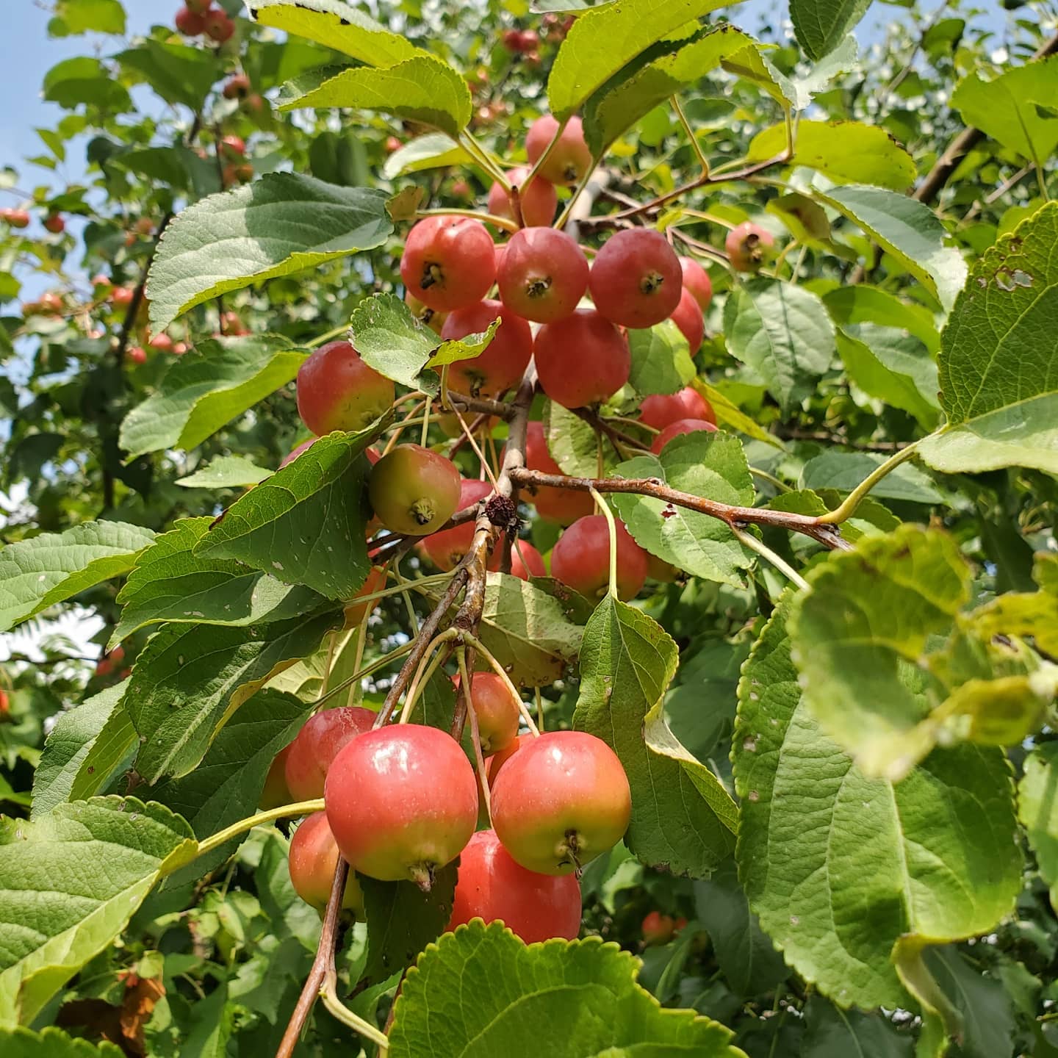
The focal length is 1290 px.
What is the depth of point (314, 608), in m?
0.27
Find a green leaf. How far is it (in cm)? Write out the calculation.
Position in the image: (859, 839)
Edges: (740, 682), (944, 940)
Apparent span = sqrt((944 - 740)^2 + (940 - 682)^2) = 329 px
Real span ≈ 5.5 cm
Distance = focal length * real span / apparent span = 1290 * 5.5 / 329 = 21.6 cm
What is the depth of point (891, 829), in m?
0.22
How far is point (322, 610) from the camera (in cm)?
27.6
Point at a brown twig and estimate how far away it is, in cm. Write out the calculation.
Position in the image: (692, 504)
Edges: (514, 472), (848, 542)
Apparent span = sqrt((848 - 514)^2 + (542 - 472)^2) = 341 px
Real span ≈ 7.1 cm
Distance = focal length * real span / apparent span = 1290 * 7.1 / 341 = 26.9 cm
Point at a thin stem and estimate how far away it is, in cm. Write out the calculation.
Position in the image: (865, 487)
Edges: (822, 524), (916, 442)
Apparent span = sqrt((916 - 822)^2 + (524 - 442)^2) = 125 px
Real span ≈ 2.4 cm
Distance = focal length * real span / apparent span = 1290 * 2.4 / 125 = 24.8 cm
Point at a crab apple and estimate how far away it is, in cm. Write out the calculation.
Position in the image: (400, 801)
Edges: (384, 880), (416, 725)
Apparent span = sqrt((416 - 384)^2 + (880 - 725)^2) = 158 px
Real span ≈ 2.7 cm
Distance = focal length * real span / apparent span = 1290 * 2.7 / 158 = 22.0 cm
